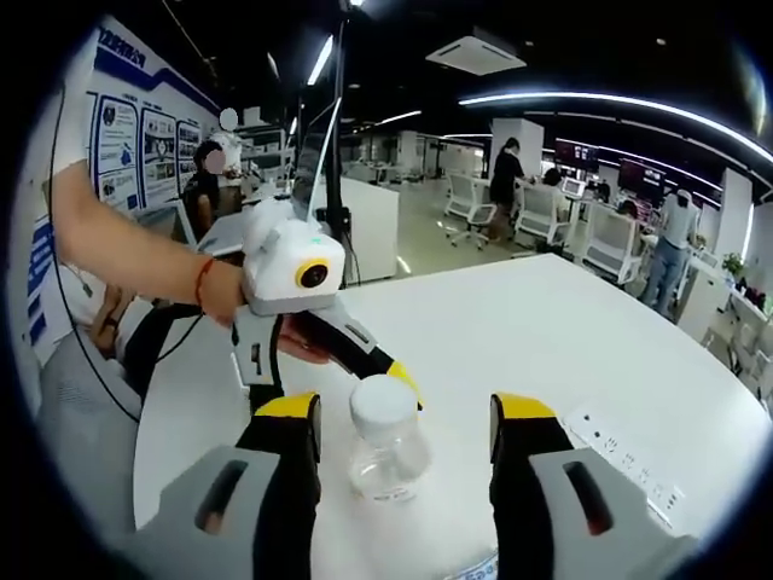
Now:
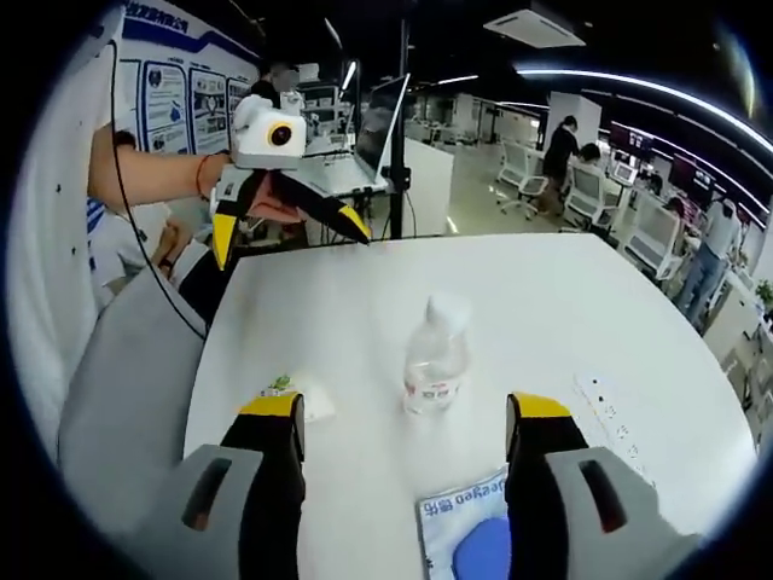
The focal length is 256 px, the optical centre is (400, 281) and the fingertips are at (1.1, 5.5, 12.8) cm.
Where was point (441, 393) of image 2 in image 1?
[398, 494]
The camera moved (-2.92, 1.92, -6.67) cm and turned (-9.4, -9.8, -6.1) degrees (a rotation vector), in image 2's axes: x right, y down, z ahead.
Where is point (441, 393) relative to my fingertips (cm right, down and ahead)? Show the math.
Match in image 1: (398, 494)
Lens distortion: too large to triangulate
Depth by eye: about 21.2 cm
Right of the camera: about 3.6 cm
Down from the camera: about 10.1 cm
Offset = (right, down, depth) - fingertips = (3.6, 10.1, 21.2) - (1.1, 5.5, 12.8) = (2.5, 4.6, 8.4) cm
Would the fingertips close on that exact spot? no
